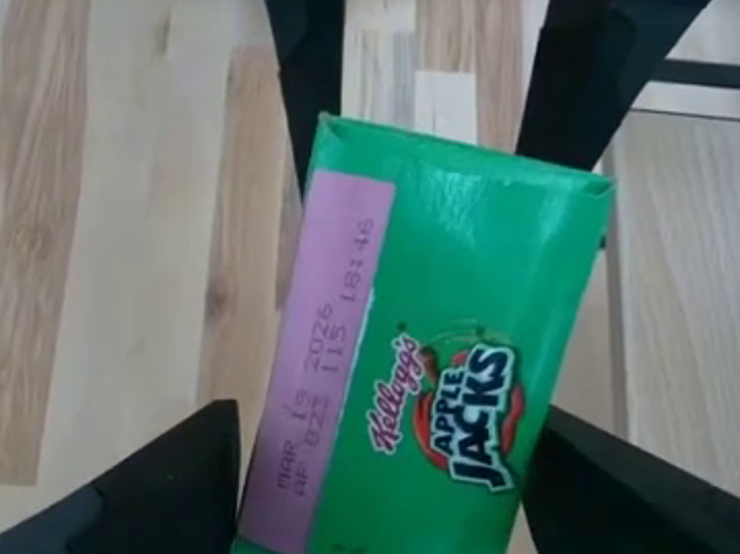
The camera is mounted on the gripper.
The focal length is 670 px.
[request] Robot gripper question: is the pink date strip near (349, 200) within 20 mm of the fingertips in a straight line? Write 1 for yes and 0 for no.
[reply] 0
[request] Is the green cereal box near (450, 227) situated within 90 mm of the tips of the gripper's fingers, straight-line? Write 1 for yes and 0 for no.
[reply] 1
